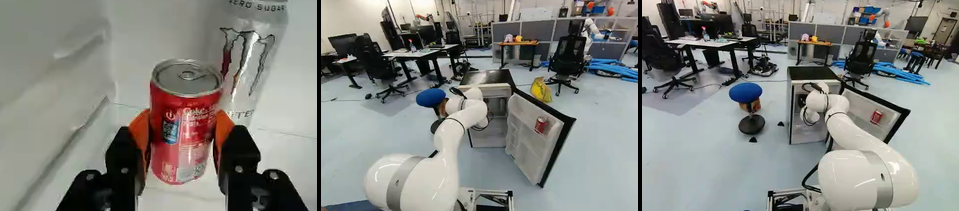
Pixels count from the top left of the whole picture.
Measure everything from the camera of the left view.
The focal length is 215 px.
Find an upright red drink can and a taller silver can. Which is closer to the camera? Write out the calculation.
Upright red drink can: at (187, 119), depth ≈ 14.2 cm
Taller silver can: at (251, 52), depth ≈ 19.3 cm
Comparison: 14.2 < 19.3
Answer: upright red drink can
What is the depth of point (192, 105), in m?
0.14
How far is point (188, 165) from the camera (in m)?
0.17
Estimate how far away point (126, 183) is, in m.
0.12
